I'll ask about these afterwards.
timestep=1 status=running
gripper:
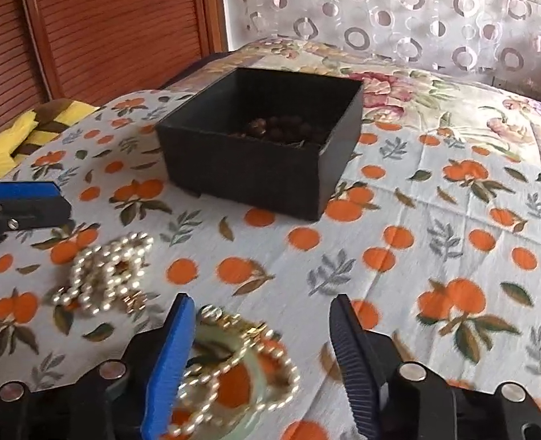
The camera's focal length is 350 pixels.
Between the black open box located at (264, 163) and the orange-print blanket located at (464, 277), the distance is 0.15 meters.
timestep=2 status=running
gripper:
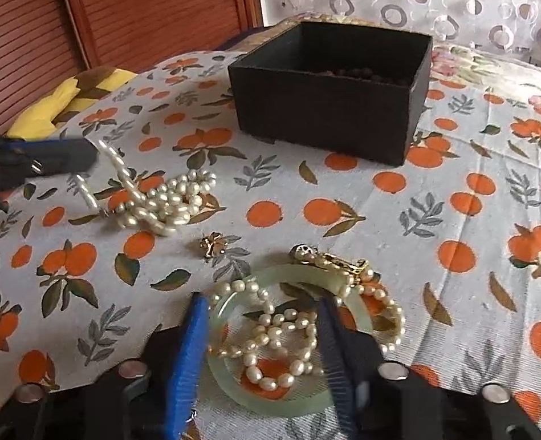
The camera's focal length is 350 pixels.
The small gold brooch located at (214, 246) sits 0.19 meters from the camera.
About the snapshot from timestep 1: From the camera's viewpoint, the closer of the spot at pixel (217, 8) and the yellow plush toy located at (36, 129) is the yellow plush toy located at (36, 129).
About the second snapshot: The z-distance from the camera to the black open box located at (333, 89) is 0.20 meters.
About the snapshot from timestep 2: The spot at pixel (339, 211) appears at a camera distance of 0.20 meters.
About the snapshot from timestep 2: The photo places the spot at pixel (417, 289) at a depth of 0.16 meters.
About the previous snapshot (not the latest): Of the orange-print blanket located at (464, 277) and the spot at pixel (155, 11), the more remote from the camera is the spot at pixel (155, 11).
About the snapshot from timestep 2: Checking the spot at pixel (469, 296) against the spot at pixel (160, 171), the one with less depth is the spot at pixel (469, 296).
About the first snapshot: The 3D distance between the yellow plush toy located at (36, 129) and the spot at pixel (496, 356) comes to 0.73 meters.
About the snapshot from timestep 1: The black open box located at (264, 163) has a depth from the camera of 0.22 meters.
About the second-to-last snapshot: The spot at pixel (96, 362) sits 0.17 meters from the camera.
